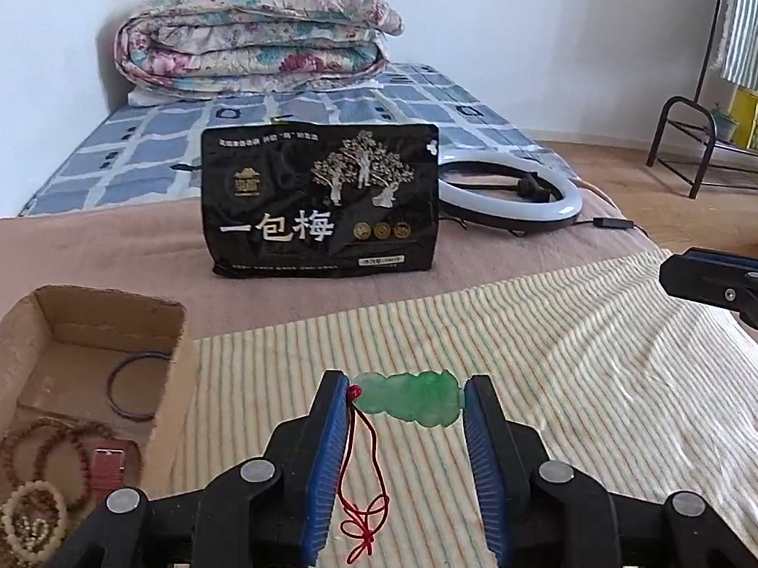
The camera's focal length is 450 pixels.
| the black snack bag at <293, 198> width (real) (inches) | 6.0 |
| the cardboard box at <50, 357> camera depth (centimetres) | 30.5 |
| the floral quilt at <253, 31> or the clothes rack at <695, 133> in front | floral quilt |
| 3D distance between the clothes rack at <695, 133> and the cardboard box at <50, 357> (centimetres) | 218.0 |
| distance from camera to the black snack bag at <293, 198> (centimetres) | 42.8 |
